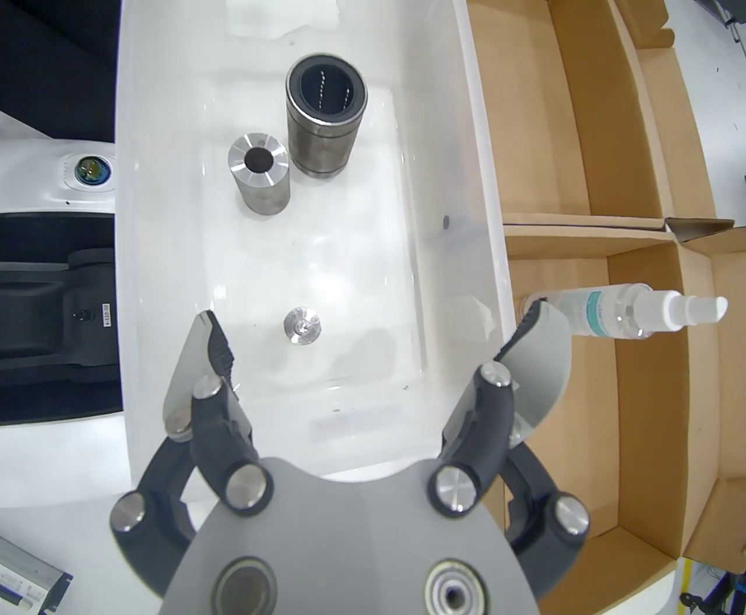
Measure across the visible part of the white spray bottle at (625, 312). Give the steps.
Real size ≈ 3.9 cm
Edges: (625, 283), (625, 339)
Size in pixels = 339 − 283 = 56 px
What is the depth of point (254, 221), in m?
0.224
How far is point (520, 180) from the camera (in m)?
0.275
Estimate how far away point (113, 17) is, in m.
0.368
